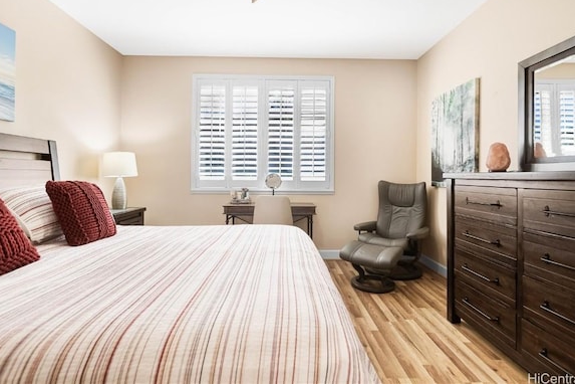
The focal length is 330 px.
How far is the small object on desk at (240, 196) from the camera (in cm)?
431.2
